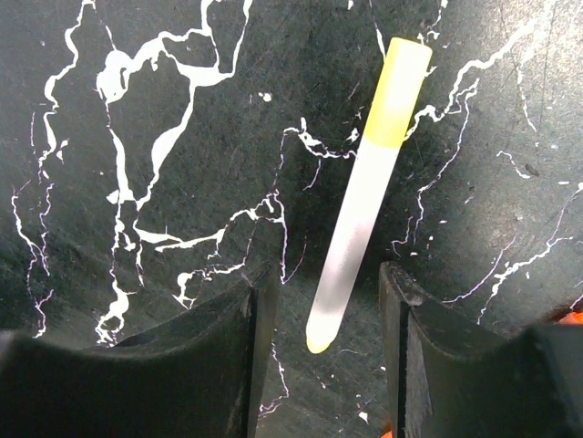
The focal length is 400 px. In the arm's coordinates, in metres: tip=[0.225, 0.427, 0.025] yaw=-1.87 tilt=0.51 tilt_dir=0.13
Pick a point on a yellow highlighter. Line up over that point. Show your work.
Yellow highlighter: at (404, 70)
Where the gripper would land: (327, 268)
Error right in the image ≈ 0.025 m
Error up in the image ≈ 0.071 m
Image right, in the arm's axes = (cos(yaw), sin(yaw)) = (cos(-1.87), sin(-1.87)) = (-0.295, -0.956)
Image up, in the arm's axes = (-sin(yaw), cos(yaw)) = (0.956, -0.295)
Move = error right * image right + error up * image up = 0.025 * (-0.295, -0.956) + 0.071 * (0.956, -0.295) = (0.061, -0.045) m
Goal = tip + move = (0.225, 0.427) + (0.061, -0.045) = (0.286, 0.382) m
Distance to move = sqrt(0.061^2 + (-0.045)^2) = 0.076 m
Lined up already (within 0.02 m)? 0.076 >= 0.02, so no
